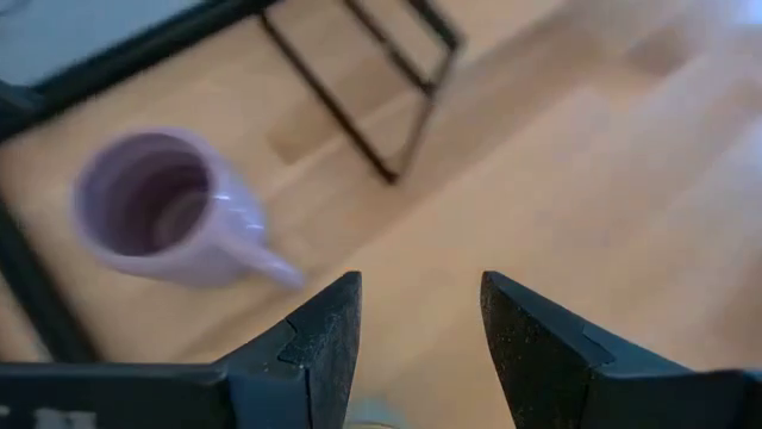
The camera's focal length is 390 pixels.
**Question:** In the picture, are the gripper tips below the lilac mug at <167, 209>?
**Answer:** yes

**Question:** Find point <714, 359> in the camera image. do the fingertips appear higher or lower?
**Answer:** higher

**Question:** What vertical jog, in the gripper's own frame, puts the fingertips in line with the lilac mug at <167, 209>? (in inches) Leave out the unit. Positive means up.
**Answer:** -1.4

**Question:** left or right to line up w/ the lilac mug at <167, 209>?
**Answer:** left

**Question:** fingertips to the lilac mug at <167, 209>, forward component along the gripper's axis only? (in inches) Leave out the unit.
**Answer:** 6.9

